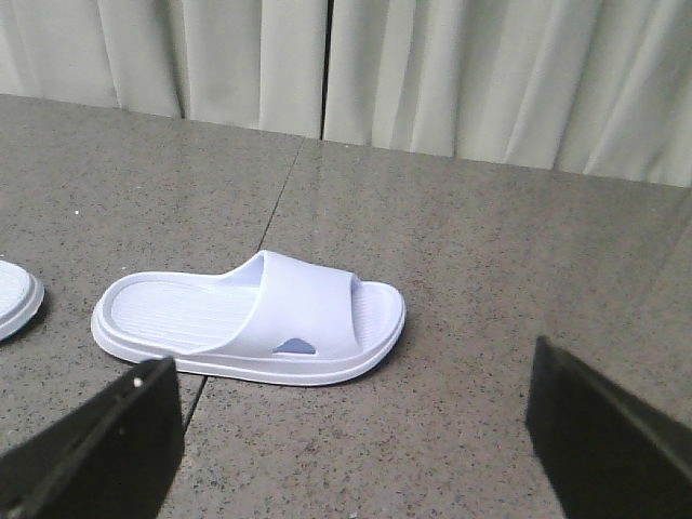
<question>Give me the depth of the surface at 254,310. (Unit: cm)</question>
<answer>Around 38.2 centimetres.</answer>
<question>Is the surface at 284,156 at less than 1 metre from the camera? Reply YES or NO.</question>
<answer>YES</answer>
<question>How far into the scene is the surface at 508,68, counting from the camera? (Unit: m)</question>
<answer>Estimated at 0.683 metres.</answer>
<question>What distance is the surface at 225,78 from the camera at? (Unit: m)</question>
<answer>Roughly 0.729 metres from the viewpoint.</answer>
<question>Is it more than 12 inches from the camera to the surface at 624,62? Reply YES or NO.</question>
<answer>YES</answer>
